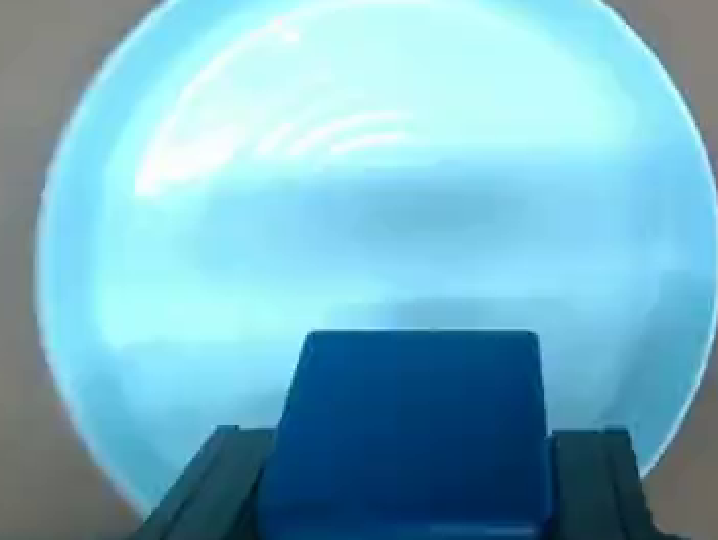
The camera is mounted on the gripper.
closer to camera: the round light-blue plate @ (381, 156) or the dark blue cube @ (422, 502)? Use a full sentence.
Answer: Comparing the round light-blue plate @ (381, 156) with the dark blue cube @ (422, 502), the nearer to the camera is the dark blue cube.
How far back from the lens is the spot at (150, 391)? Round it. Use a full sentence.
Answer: From the viewpoint of this photo, the spot at (150, 391) is 9 inches away.
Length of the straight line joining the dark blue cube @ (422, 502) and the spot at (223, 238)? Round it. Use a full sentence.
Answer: Going straight from the dark blue cube @ (422, 502) to the spot at (223, 238) covers 5 inches.
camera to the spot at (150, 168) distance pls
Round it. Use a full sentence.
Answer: The spot at (150, 168) has a depth from the camera of 9 inches.
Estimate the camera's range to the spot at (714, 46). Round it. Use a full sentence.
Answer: The spot at (714, 46) is at a depth of 9 inches.
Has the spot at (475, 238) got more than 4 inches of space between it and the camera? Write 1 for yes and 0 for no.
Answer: 1
